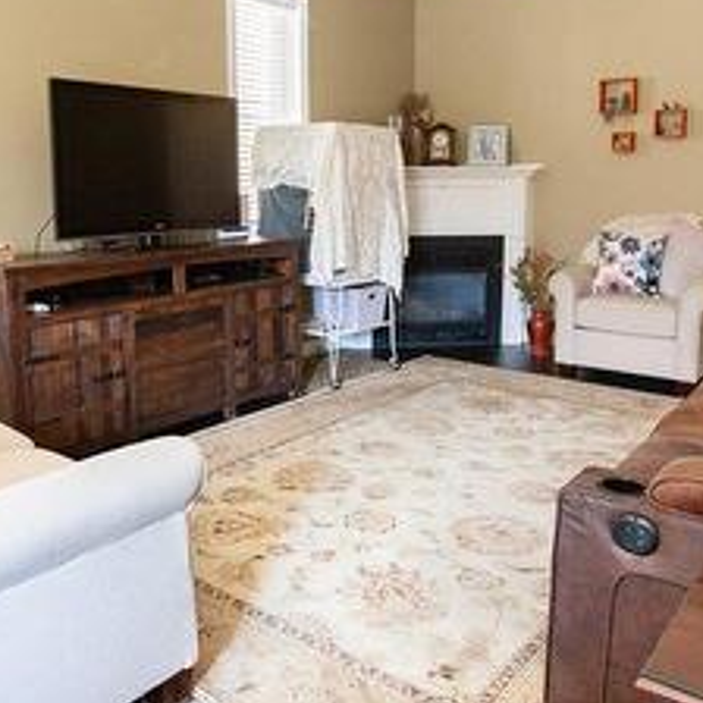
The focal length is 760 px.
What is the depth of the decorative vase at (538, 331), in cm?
491.8
